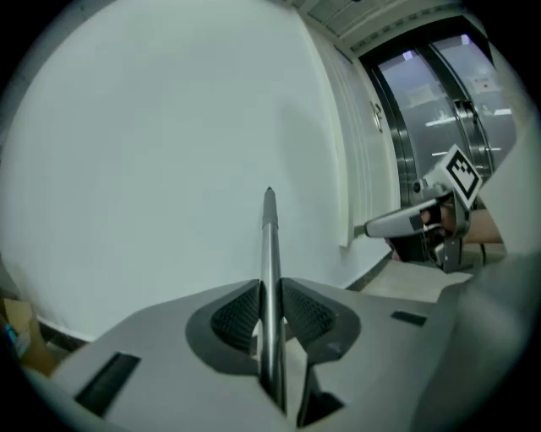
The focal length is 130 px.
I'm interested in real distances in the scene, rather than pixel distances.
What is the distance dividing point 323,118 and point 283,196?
0.347m

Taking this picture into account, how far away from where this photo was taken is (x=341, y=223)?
0.407m

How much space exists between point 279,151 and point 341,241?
359 mm

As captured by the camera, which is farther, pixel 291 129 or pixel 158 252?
pixel 291 129

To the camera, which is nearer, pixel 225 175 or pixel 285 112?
pixel 225 175

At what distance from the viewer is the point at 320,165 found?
1.195 feet

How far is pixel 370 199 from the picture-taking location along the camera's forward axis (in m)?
0.636

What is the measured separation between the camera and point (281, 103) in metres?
0.291

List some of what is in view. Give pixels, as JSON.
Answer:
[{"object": "broom handle", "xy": [269, 252]}]

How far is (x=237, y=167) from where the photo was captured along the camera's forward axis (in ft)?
0.819

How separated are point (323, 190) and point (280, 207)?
0.167 metres

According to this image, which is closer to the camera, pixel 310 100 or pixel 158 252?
pixel 158 252

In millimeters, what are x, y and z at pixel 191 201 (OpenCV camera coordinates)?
(-144, -26, 207)

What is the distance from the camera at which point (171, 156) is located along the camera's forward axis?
0.188 m

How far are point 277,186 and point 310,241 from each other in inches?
7.20

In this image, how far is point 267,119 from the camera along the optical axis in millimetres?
274

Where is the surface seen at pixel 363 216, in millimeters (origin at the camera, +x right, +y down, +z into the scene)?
(475, 5, 580)

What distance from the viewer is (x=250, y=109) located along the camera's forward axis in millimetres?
254
